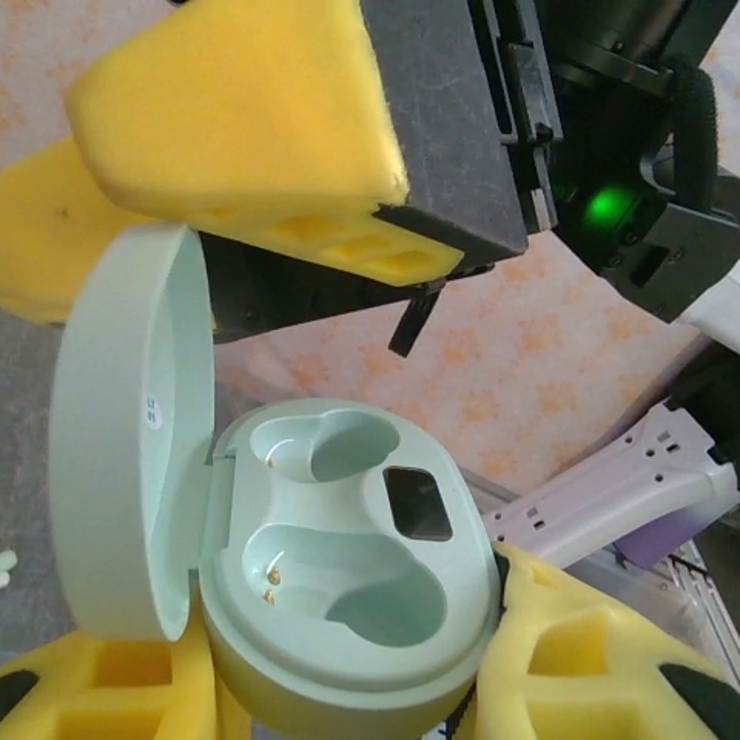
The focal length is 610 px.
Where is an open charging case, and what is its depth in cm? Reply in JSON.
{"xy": [349, 572], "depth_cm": 8.1}
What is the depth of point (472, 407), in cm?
76.7
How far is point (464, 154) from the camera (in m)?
0.088
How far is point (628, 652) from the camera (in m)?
0.063
